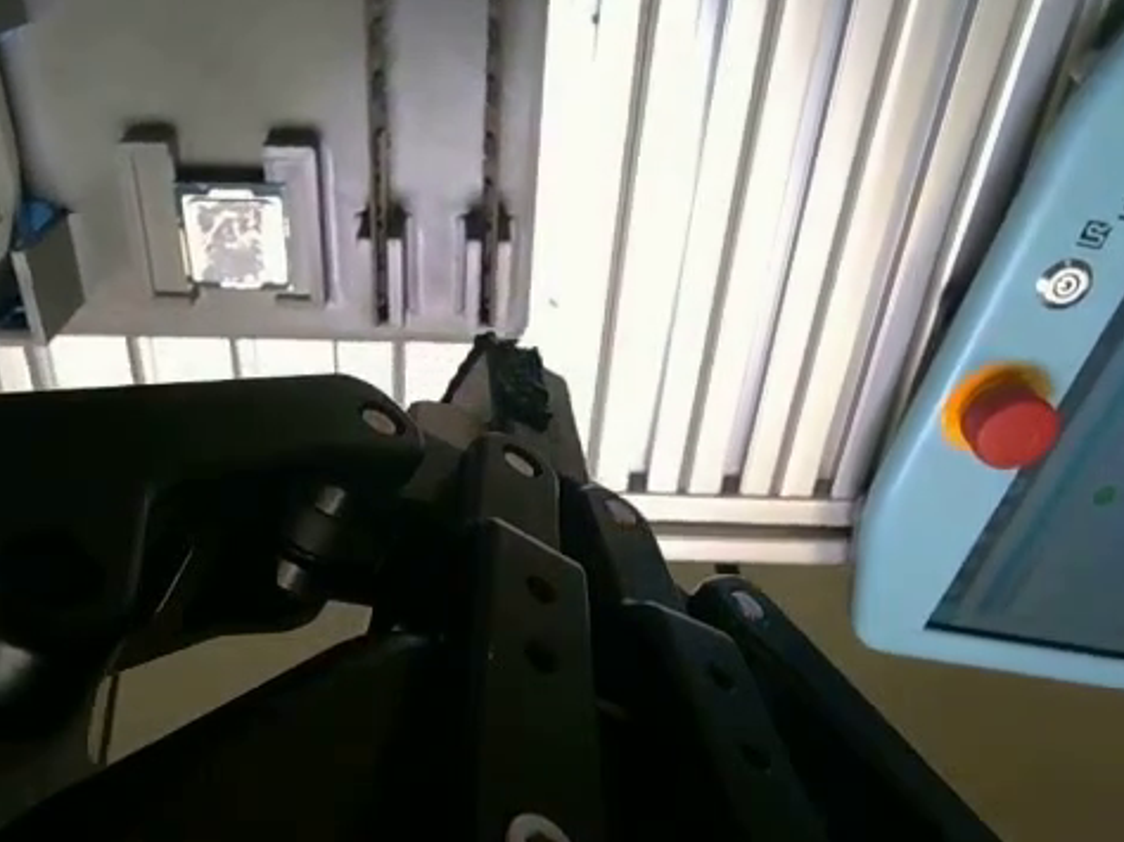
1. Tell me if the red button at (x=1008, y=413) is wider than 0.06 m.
No
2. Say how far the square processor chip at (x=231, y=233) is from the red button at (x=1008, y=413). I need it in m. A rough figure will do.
Taking depth into account, the square processor chip at (x=231, y=233) and the red button at (x=1008, y=413) are 0.27 m apart.
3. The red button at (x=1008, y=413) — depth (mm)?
The red button at (x=1008, y=413) is at a depth of 316 mm.
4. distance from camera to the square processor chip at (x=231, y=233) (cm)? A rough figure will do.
The square processor chip at (x=231, y=233) appears at a camera distance of 31 cm.
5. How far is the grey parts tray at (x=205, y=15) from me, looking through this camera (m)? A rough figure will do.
In camera coordinates, the grey parts tray at (x=205, y=15) has a depth of 0.29 m.
